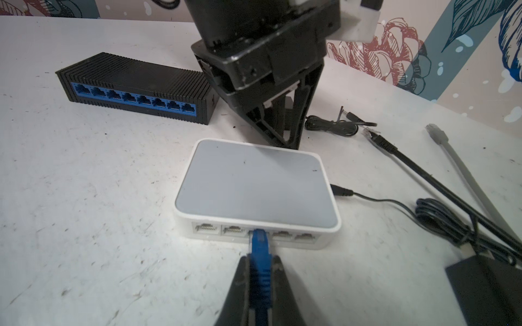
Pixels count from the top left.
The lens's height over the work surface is 12 cm.
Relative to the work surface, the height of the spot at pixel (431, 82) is 2 cm.
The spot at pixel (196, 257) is 0 cm above the work surface.
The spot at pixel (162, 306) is 0 cm above the work surface.
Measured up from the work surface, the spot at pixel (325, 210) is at 3 cm.
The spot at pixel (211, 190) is 2 cm above the work surface.
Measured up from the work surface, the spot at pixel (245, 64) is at 9 cm.
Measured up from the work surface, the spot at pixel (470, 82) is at 4 cm.
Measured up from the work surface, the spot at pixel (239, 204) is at 2 cm.
